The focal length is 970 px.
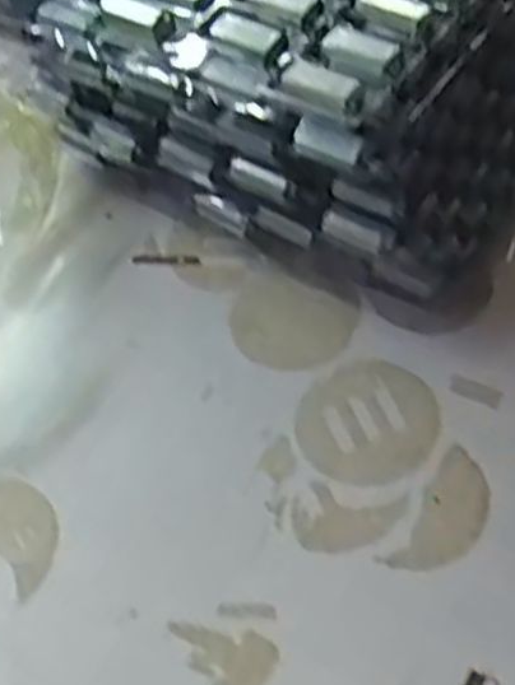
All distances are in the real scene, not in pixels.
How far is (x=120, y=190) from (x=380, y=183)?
15.0cm

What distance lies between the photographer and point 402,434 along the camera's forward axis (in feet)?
1.207

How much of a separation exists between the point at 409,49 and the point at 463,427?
14.2 centimetres

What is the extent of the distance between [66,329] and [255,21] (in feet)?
0.498

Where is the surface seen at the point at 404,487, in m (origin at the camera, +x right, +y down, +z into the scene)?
(0.054, 0.053, 0.355)

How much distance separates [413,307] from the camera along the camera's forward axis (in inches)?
15.66

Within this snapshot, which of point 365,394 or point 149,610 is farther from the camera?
point 365,394

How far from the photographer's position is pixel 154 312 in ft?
1.377

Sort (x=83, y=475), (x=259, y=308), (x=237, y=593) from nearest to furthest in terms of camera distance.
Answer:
(x=237, y=593) < (x=83, y=475) < (x=259, y=308)

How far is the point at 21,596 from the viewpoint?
0.353 m

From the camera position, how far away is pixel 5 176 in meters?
0.409

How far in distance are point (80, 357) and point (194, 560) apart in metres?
0.107

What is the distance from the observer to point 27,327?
1.382 ft

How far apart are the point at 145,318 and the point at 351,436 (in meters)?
0.106

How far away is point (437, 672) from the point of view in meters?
0.315

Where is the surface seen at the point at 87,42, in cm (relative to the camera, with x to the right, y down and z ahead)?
(-6.8, -12.0, 38.8)

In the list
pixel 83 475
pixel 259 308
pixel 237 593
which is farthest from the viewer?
pixel 259 308

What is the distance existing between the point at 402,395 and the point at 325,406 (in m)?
0.030

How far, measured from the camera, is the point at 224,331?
410mm

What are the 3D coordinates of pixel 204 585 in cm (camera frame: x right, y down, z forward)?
(-1.8, 8.4, 34.4)

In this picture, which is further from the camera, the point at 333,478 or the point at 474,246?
the point at 474,246

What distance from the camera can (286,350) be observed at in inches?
15.70
